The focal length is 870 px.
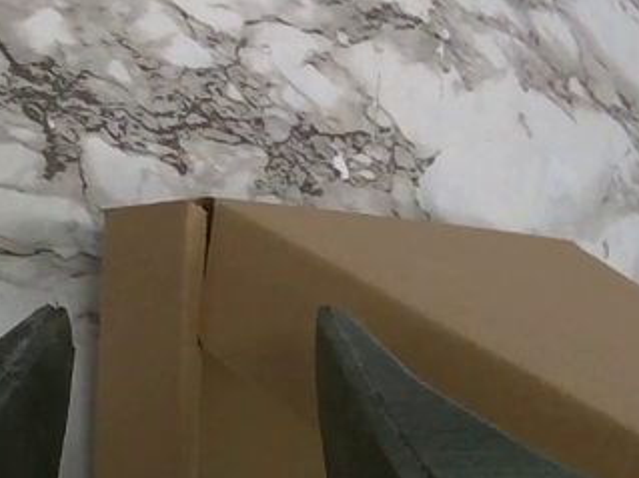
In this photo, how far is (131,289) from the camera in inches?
7.61

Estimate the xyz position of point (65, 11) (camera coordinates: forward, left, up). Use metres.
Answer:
(0.219, 0.067, 0.060)

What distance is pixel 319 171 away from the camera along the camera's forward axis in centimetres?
28.2

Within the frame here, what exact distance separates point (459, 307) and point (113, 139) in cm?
10.2

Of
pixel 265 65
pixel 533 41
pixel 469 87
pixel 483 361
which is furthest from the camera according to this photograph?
pixel 533 41

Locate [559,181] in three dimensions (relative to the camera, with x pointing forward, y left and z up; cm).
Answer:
(40.1, -10.6, 2.6)

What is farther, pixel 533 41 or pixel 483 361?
pixel 533 41

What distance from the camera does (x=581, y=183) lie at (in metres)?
0.416

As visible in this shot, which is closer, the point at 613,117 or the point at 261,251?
the point at 261,251

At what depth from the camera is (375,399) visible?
0.102 m

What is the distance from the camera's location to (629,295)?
0.281m

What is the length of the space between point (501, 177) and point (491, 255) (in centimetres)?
13.0

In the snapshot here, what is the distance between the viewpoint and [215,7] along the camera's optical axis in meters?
0.260

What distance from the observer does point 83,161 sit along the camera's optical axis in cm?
21.6

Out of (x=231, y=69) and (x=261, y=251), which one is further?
(x=231, y=69)

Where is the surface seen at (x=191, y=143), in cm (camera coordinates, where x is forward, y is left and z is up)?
(24.4, 3.7, 2.7)

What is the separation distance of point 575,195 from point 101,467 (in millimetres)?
280

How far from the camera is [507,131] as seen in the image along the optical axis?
0.375 meters

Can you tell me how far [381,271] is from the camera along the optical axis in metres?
0.178

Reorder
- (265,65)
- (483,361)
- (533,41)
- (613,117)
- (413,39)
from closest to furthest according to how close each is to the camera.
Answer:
1. (483,361)
2. (265,65)
3. (413,39)
4. (533,41)
5. (613,117)

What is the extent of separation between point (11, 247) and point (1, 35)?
53mm

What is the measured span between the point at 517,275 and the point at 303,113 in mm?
90

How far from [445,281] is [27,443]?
108 mm
